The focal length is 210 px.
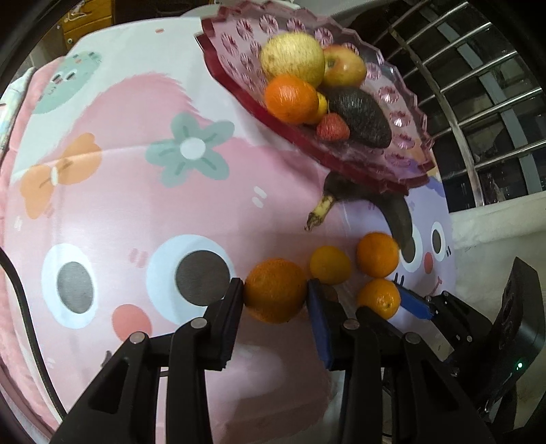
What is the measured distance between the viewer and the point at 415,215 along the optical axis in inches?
9.95

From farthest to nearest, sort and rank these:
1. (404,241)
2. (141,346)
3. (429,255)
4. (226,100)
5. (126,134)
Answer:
(429,255)
(404,241)
(226,100)
(126,134)
(141,346)

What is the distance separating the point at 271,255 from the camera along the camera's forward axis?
0.551ft

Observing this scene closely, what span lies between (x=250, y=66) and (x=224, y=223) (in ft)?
0.527

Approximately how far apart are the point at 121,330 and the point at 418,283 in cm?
34.3

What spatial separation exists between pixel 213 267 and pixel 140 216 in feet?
0.225

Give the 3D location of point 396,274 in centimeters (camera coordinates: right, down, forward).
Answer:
(15.1, 5.1, 22.1)

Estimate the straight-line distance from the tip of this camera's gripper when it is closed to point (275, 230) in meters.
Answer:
0.055

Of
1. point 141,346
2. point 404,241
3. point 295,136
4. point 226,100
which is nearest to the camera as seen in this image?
point 141,346

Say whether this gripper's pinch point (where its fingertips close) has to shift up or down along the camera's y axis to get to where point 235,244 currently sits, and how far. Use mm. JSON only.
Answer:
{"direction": "up", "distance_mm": 25}

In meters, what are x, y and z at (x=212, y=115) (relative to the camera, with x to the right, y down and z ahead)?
(-0.054, -0.107, 0.166)

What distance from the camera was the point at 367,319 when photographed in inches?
5.99

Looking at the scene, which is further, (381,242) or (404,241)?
(404,241)

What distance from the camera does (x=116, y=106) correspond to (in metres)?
0.132

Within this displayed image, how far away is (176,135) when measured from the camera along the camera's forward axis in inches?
5.99

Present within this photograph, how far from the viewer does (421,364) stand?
5.1 centimetres

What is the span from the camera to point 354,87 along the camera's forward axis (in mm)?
165

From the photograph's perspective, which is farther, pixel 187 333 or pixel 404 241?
pixel 404 241

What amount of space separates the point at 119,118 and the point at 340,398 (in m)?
0.365

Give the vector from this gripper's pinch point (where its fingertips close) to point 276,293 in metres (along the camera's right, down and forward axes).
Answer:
(0.003, -0.001, -0.020)

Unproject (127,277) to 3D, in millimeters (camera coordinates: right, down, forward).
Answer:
(-106, 34, 126)

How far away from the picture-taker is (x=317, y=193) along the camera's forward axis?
193mm

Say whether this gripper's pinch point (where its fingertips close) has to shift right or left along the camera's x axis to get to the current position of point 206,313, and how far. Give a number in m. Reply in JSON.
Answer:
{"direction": "left", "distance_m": 0.030}

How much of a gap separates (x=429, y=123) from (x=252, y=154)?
22.58 inches

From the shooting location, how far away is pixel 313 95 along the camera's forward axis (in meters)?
0.138

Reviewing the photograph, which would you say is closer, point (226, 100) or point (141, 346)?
point (141, 346)

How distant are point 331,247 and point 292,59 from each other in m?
0.163
